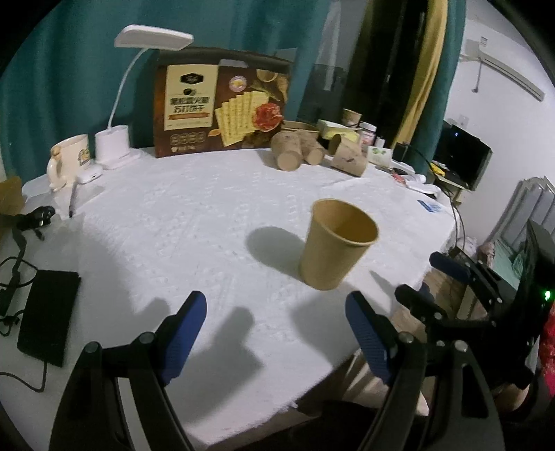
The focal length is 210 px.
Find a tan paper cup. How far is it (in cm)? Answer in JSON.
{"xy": [335, 245], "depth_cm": 17.7}
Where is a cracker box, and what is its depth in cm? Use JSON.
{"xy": [222, 104], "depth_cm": 40.9}
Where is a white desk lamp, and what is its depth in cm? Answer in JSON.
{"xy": [114, 146], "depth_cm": 34.5}
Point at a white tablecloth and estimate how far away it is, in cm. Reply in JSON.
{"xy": [194, 215], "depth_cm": 28.1}
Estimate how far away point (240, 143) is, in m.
0.504
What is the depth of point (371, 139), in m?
0.696
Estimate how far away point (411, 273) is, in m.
0.276
